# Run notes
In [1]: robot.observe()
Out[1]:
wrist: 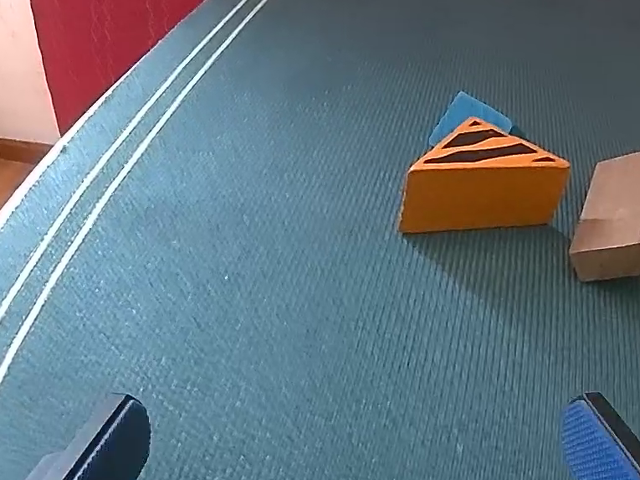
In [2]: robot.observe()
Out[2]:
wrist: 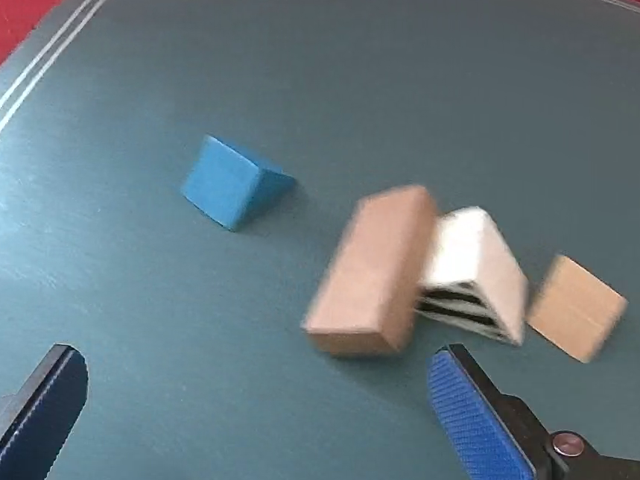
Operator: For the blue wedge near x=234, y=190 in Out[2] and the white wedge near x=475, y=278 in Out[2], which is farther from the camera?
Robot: the blue wedge
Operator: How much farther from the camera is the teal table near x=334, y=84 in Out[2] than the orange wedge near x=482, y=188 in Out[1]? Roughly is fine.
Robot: 69 millimeters
